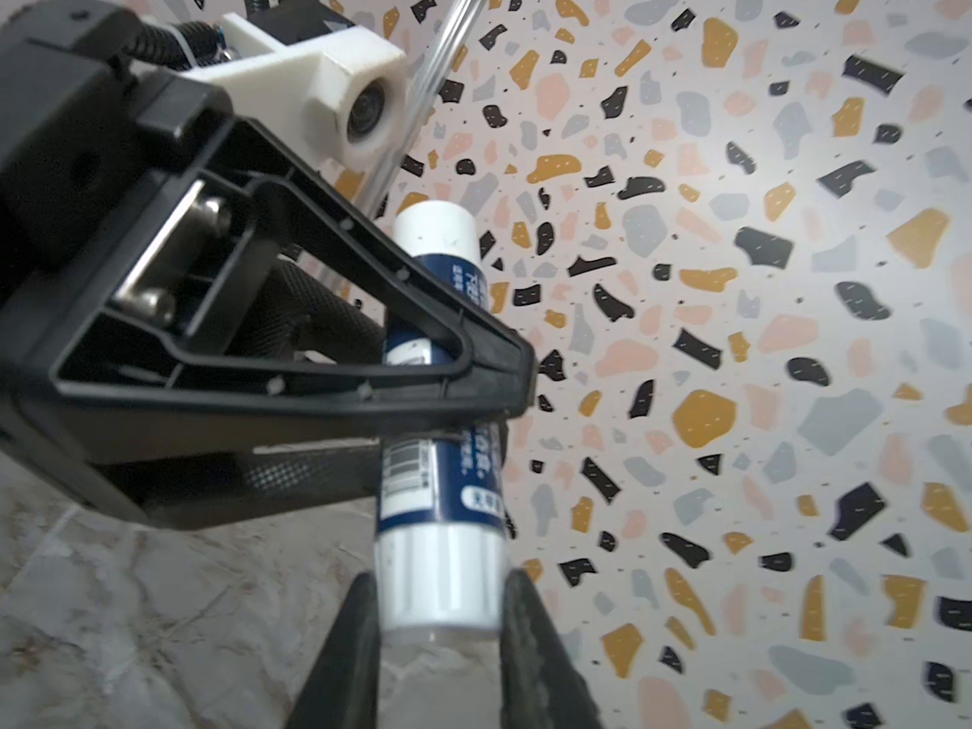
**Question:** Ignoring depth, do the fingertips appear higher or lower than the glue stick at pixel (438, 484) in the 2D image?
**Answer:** In the 2D image, the fingertips appear lower than the glue stick at pixel (438, 484).

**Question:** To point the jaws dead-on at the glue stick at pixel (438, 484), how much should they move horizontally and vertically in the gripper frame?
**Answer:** Shift 0.001 m right and 0.018 m up.

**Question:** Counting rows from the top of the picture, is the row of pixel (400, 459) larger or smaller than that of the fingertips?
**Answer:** The row number is smaller for pixel (400, 459).

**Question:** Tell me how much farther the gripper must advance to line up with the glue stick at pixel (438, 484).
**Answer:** That'd be 0.008 m.

